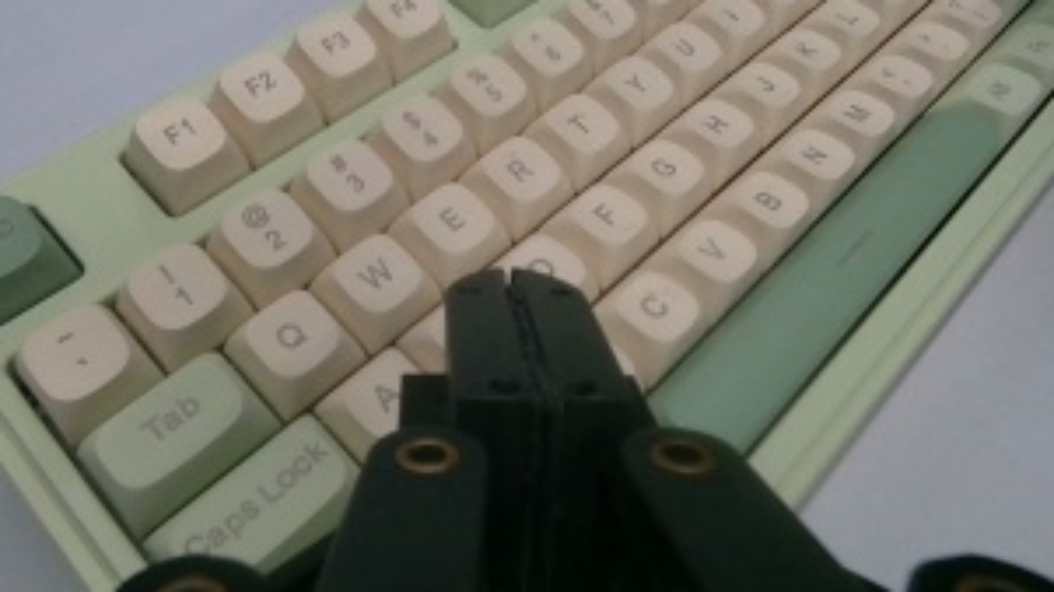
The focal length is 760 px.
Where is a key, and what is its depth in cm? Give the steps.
Location: (85, 369)
Opposite edges: (46, 322), (113, 407)
Apparent size = √((113 − 46)² + (407 − 322)²) = 108 px
Physical size ≈ 1.8 cm
Depth = focal length × physical size ÷ apparent size = 760 × 1.8 ÷ 108 = 12.7 cm
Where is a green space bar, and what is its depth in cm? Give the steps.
Location: (723, 397)
Opposite edges: (802, 242), (867, 306)
Apparent size = √((867 − 802)² + (306 − 242)²) = 91 px
Physical size ≈ 1.7 cm
Depth = focal length × physical size ÷ apparent size = 760 × 1.7 ÷ 91 = 14.2 cm
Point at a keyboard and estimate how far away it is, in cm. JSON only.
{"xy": [730, 96], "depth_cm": 17.1}
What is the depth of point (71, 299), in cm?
13.4
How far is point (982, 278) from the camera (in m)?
0.181
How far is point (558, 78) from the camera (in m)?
0.165
